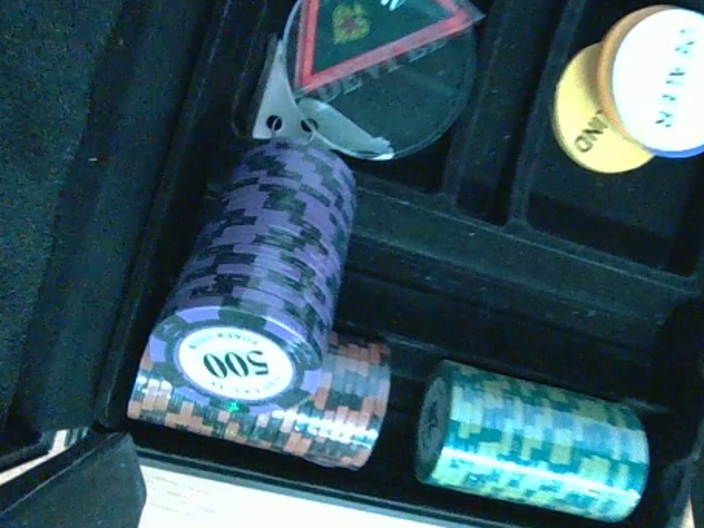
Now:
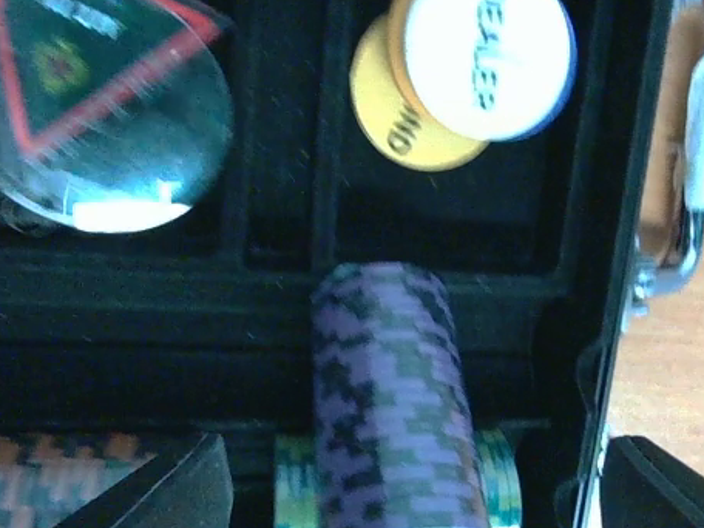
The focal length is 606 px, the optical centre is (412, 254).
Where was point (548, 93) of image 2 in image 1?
out of view
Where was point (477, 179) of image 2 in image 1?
[635, 188]
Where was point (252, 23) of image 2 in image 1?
[501, 23]
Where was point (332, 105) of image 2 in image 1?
[544, 100]
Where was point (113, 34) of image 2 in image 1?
[397, 8]
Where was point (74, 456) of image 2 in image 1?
hidden
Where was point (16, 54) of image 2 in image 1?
[320, 9]
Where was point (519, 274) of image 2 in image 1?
[662, 271]
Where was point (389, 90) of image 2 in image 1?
[587, 101]
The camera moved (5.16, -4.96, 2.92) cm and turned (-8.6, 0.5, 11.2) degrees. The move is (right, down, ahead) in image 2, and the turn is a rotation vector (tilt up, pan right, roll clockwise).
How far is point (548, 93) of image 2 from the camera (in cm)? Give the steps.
In image 1: out of view, so can't triangulate
Depth ~ 17.0 cm
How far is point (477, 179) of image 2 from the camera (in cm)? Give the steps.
In image 1: (635, 188)
Lens distortion: small
With the camera's turn undone = (635, 188) rotated by (8.6, -0.5, -11.2) degrees = (610, 51)
Disparity in x = 610 - 477 = 133 px
Pixels from centre = 610 - 412 = 198 px
Depth = (focal length * move right - pixels from centre * move ahead) / disparity = (606 * 5.16 - 198 * 2.92) / 133 = (3126.96 - 578.16) / 133 = 2548.8 / 133 = 19.2 cm
